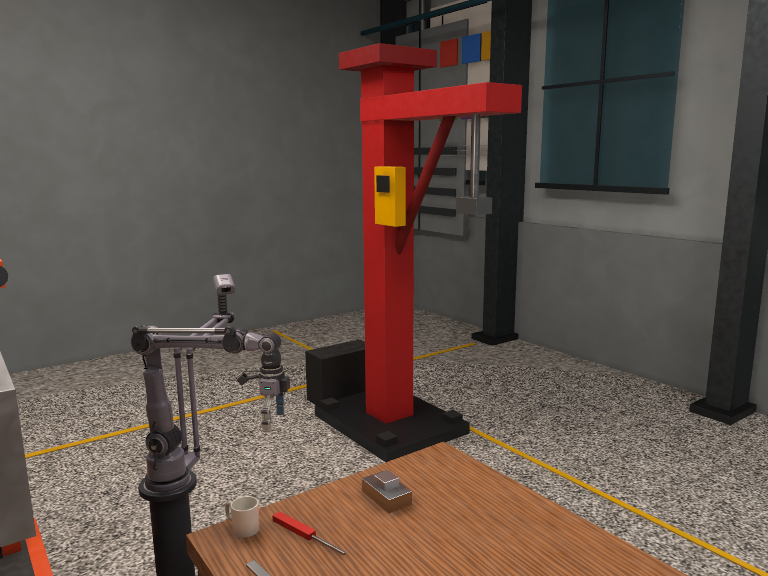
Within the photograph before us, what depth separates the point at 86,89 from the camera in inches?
214.53

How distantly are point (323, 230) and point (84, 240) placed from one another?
2.517 metres

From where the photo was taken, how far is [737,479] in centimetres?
362.3

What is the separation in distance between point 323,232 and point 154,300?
201.2 cm

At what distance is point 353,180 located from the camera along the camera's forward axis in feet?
23.728

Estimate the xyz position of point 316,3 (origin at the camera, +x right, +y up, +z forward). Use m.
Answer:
(-0.718, 3.026, 6.588)

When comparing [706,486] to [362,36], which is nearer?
[706,486]

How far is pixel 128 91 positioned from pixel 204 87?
2.362 ft

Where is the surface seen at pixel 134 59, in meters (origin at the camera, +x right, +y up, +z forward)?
(-2.270, 2.079, 5.636)

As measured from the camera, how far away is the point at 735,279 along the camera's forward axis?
4.279m

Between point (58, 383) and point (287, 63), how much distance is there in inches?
150.79

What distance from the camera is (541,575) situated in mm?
1541

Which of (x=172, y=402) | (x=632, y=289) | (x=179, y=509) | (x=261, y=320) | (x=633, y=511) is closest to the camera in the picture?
(x=179, y=509)

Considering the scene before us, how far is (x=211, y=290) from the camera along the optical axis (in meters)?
6.437

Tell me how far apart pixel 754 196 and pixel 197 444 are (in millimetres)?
3860

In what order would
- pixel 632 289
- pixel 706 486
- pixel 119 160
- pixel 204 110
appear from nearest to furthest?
1. pixel 706 486
2. pixel 632 289
3. pixel 119 160
4. pixel 204 110

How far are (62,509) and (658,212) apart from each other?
184.46 inches

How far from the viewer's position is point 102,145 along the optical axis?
560.0 centimetres

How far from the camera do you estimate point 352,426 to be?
164.55 inches

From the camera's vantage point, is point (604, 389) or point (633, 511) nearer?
point (633, 511)

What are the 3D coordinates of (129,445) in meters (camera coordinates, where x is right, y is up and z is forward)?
(-1.687, -1.044, 4.105)

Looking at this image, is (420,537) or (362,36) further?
(362,36)

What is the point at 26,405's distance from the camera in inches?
188.02
